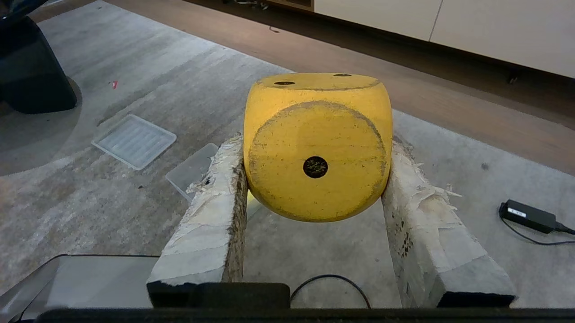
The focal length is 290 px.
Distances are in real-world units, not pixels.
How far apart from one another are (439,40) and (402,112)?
39.1 centimetres

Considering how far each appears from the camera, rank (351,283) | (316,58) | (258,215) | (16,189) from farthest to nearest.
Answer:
(316,58), (16,189), (258,215), (351,283)

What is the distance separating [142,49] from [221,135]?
87.8cm

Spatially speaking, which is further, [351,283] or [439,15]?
[439,15]

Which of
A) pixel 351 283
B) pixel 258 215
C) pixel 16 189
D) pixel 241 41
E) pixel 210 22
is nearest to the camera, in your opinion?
pixel 351 283

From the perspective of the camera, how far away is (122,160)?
1.007 meters

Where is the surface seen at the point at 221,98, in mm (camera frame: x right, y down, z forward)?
(-278, -272, 1216)

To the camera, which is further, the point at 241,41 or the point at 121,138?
the point at 241,41

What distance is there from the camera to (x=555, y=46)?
100.1 centimetres

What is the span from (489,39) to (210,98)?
113.9cm

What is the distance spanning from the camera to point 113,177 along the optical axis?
0.958 metres

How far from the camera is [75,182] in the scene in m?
0.954

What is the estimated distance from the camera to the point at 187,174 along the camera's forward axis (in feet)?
2.990

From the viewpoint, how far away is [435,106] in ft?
3.685

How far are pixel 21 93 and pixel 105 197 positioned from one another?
0.638 metres

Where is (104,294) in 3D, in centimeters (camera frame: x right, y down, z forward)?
(-29.8, 21.5, 46.7)

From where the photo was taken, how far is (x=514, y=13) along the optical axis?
100.5 centimetres

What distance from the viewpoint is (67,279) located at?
1.586 ft

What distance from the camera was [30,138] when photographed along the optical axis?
43.72 inches

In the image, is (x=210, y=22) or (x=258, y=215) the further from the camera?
(x=210, y=22)

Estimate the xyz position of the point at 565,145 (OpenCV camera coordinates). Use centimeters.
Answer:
(95.4, -6.1, 97.3)

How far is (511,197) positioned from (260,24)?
1.486 m

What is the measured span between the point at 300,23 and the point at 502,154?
4.058ft
